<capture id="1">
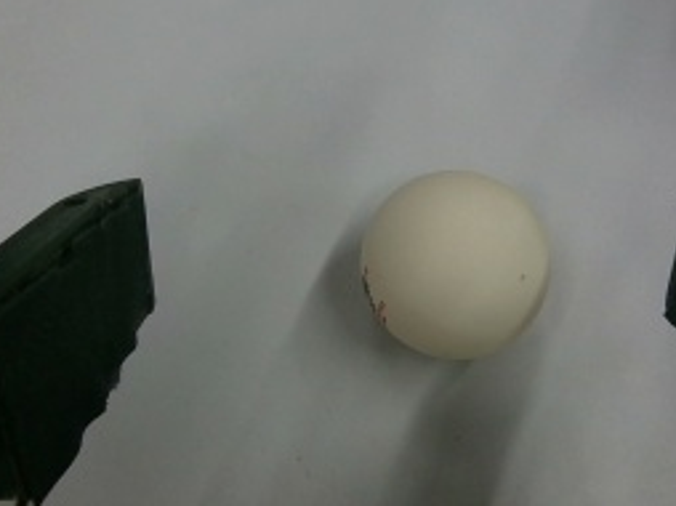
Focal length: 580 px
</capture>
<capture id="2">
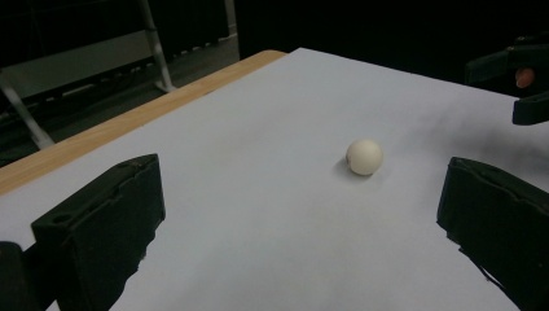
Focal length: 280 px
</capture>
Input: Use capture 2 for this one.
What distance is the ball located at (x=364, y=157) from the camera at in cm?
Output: 29.6cm from the camera.
